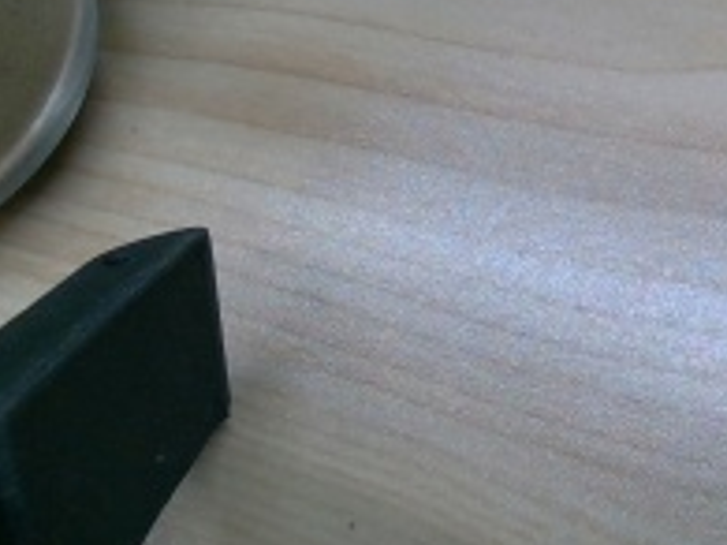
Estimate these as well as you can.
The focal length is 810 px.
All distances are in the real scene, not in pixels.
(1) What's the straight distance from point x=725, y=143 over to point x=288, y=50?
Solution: 7.7 cm
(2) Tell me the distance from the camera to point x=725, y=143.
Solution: 12.0 cm
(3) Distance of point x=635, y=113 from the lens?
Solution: 12.6 cm
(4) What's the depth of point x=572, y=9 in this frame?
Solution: 13.6 cm
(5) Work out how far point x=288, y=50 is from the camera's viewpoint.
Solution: 14.5 cm
